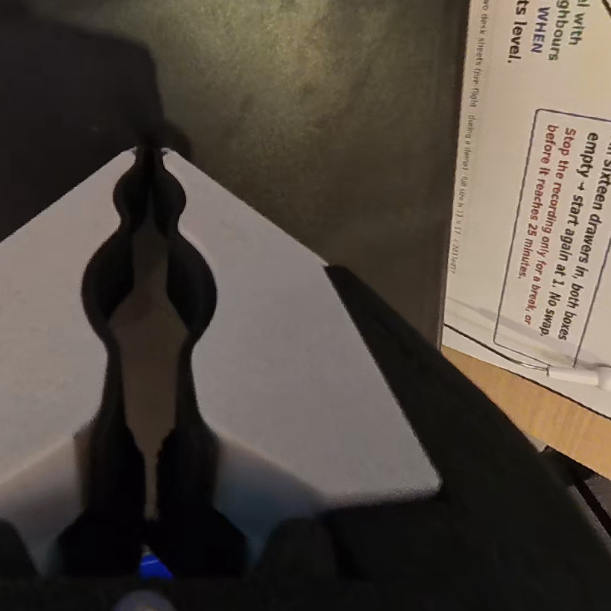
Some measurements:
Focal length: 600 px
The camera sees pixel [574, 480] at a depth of 209.9 centimeters.
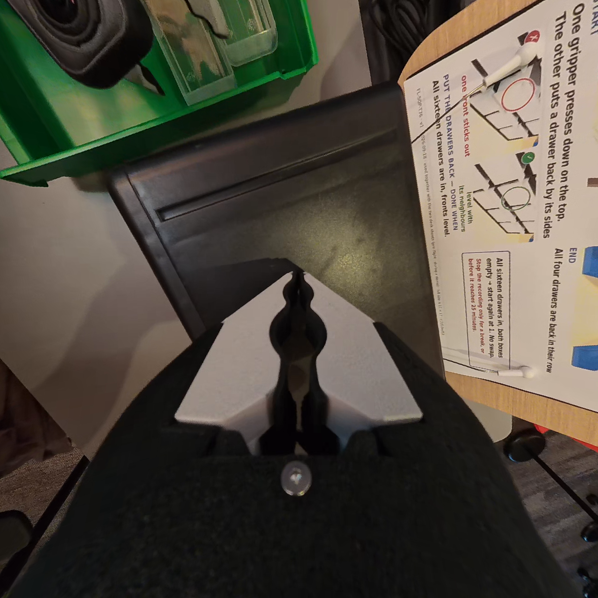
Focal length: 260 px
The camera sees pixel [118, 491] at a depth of 5.1 centimeters.
